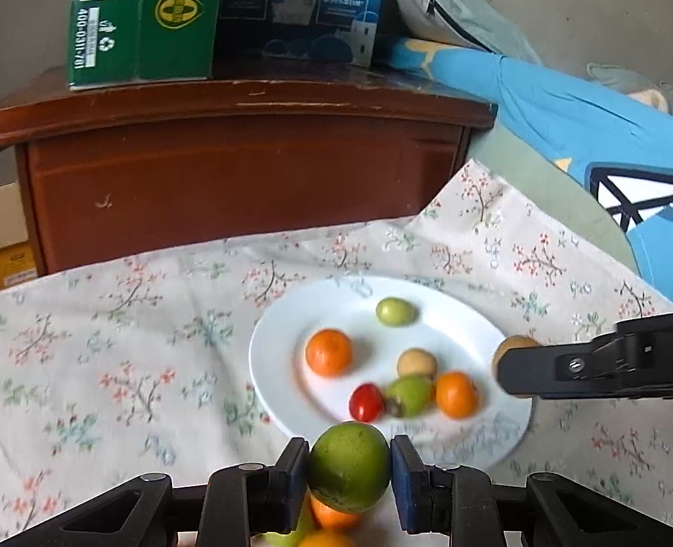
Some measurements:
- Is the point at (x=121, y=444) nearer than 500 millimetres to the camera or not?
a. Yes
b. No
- a
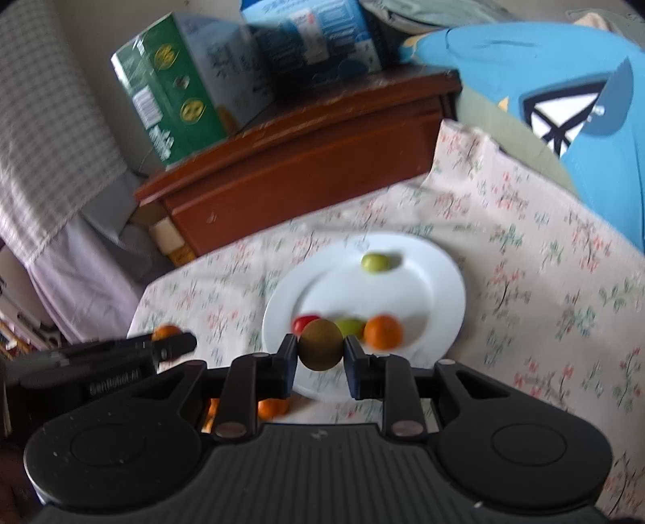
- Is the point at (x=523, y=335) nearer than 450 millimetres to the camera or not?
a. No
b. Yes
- b
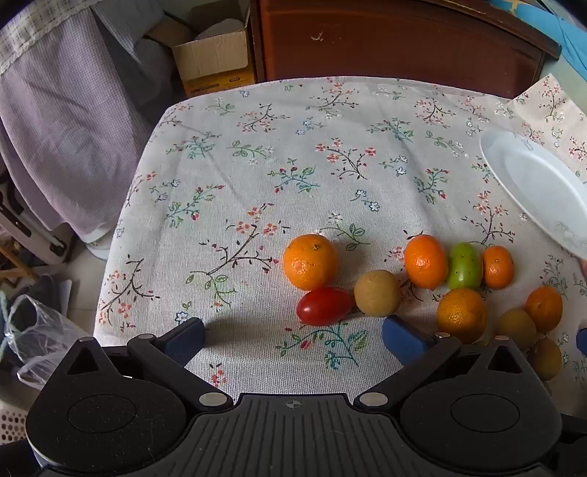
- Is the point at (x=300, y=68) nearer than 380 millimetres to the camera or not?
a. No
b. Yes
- b
